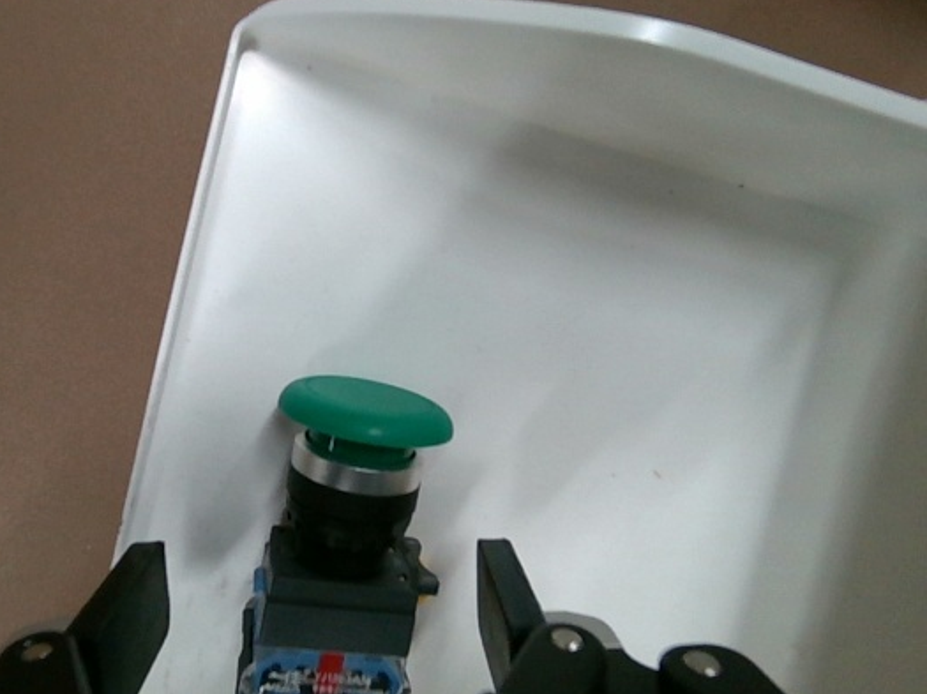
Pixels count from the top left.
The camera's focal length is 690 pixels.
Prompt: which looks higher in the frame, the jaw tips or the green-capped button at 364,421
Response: the green-capped button at 364,421

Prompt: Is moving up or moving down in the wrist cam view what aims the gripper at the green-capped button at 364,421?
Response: up

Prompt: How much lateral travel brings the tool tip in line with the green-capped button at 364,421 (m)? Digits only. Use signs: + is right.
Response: 0.01

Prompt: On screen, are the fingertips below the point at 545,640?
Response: no

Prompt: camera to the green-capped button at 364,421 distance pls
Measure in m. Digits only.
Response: 0.15

